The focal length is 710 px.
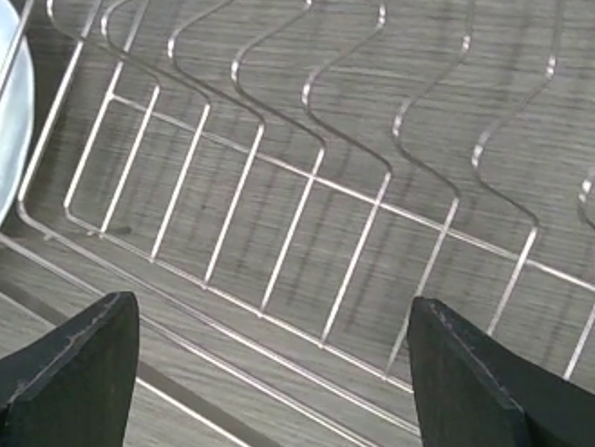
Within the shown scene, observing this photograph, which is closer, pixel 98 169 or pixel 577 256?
pixel 577 256

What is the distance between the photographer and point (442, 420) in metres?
0.117

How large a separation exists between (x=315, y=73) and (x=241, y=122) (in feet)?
0.142

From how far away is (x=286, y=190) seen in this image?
0.328m

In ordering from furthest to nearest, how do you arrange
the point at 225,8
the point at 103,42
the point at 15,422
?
the point at 103,42 → the point at 225,8 → the point at 15,422

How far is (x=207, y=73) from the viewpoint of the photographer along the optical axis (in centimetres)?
35.3

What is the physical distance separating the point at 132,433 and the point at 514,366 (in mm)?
279

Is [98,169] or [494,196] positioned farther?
[98,169]

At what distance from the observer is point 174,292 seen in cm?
34.5

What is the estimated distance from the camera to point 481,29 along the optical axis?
11.94 inches

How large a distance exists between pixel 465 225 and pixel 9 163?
217 millimetres

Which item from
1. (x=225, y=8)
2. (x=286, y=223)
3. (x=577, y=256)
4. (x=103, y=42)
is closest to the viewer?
(x=577, y=256)

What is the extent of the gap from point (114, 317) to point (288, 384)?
20.0 cm

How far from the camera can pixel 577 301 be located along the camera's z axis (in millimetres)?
276

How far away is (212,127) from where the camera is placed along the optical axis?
0.347 meters

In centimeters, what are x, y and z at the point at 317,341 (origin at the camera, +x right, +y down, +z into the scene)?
(0.9, 5.2, 31.1)

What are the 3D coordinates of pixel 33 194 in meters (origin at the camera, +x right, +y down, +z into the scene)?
(-0.145, -0.016, 0.386)

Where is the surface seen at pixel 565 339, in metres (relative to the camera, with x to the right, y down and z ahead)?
(0.104, 0.045, 0.276)

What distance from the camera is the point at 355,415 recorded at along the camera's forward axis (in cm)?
30.4

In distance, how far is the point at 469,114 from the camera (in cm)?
30.1

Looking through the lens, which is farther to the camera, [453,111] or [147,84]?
[147,84]

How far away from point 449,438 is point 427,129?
0.690ft

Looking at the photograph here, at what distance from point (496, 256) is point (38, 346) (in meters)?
0.218
